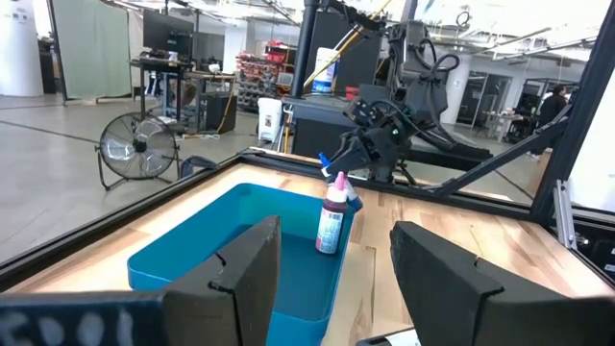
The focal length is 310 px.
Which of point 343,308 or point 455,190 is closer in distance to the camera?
point 343,308

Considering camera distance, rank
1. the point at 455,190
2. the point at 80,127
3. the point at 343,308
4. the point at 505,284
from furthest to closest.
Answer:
the point at 80,127 > the point at 455,190 > the point at 343,308 > the point at 505,284

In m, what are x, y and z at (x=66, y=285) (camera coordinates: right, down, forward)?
(-0.253, 0.114, 0.319)

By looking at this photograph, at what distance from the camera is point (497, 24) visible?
140.43 inches

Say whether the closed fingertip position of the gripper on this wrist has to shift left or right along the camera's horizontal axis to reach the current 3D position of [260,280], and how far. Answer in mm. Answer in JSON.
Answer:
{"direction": "left", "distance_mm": 22}

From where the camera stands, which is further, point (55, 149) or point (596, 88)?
point (55, 149)

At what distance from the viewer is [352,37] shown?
1.114 m

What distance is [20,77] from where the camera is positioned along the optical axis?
3.475 metres

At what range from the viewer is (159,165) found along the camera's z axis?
2228mm

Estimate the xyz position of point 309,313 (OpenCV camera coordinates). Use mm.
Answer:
(0, 149, 337)

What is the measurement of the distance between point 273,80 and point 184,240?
3.991 meters

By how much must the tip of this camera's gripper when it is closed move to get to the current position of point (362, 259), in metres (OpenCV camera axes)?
(0.064, 0.099, 0.330)

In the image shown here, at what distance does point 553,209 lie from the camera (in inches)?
25.01

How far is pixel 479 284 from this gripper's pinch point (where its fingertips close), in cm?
5.3

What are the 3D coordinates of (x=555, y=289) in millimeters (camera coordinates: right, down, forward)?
(345, 159, 432)

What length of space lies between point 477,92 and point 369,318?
13.560 feet

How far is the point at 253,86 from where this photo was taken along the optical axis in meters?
4.137

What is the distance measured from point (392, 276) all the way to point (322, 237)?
0.106m

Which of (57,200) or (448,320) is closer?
(448,320)

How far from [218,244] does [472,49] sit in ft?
13.956

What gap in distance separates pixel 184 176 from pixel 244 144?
2.622 meters

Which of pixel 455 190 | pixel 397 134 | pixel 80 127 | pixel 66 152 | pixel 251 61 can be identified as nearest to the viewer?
pixel 397 134

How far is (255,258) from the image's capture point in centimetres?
7.2

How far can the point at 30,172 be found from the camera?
205.0 centimetres

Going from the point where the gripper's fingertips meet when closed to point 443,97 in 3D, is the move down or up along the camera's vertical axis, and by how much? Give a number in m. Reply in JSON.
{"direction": "up", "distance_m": 0.147}

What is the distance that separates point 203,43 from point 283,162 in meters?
3.868

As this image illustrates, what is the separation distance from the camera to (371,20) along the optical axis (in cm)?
107.5
